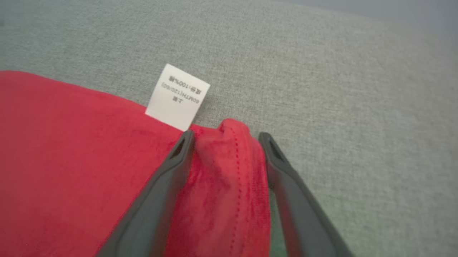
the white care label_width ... 27 mm
